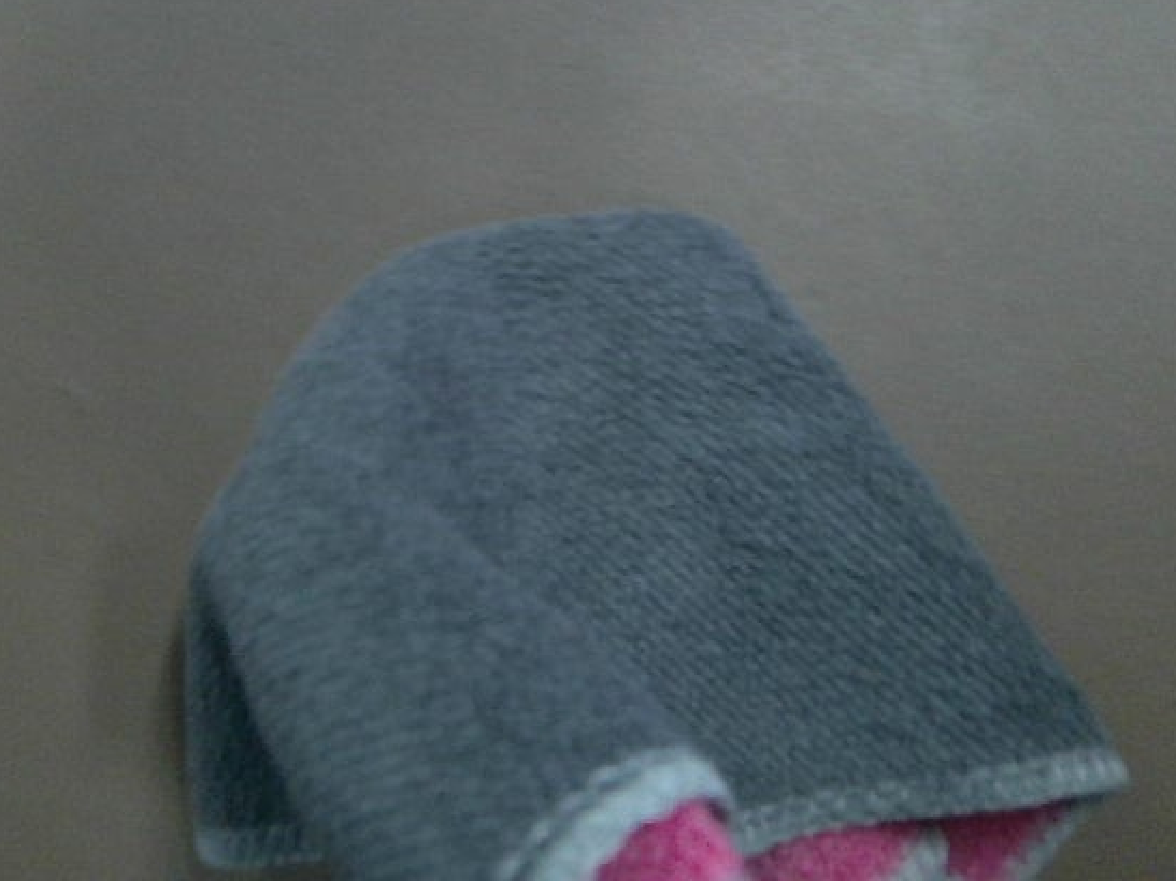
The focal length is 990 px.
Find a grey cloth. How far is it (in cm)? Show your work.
Location: (572, 553)
Edges: (191, 607), (934, 489)
Span in pixels = √((934 - 191)² + (607 - 489)²) = 752 px
Real span ≈ 12.5 cm
Depth = focal length × real span / span in pixels = 990 × 12.5 / 752 = 16.5 cm
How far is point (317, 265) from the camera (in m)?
0.182
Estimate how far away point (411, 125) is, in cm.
18.5
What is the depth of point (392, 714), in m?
0.125
